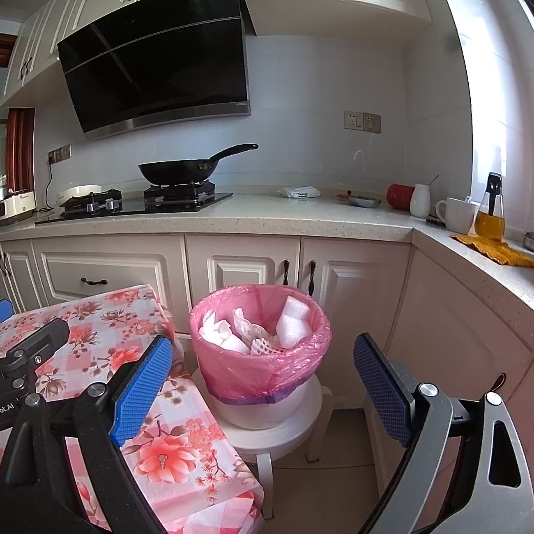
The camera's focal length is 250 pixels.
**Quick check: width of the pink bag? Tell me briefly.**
Something like 8.3 inches.

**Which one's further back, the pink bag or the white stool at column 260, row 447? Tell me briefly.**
The more distant is the white stool.

